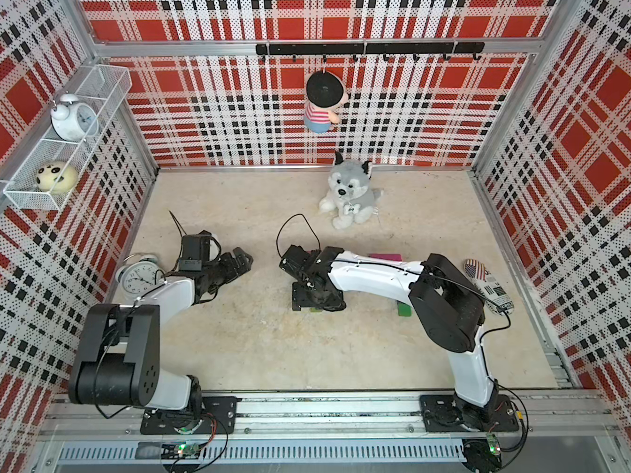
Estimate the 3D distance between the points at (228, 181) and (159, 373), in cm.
78.1
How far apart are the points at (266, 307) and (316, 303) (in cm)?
18.3
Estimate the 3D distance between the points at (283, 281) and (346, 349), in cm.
24.6
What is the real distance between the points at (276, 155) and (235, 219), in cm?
30.6
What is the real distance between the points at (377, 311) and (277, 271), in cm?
29.4
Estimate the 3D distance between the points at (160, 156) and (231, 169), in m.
0.254
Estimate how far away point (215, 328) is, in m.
0.879
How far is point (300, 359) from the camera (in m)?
0.836
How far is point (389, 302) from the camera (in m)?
0.925
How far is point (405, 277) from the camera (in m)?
0.541
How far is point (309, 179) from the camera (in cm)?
122.7
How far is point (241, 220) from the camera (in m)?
1.099
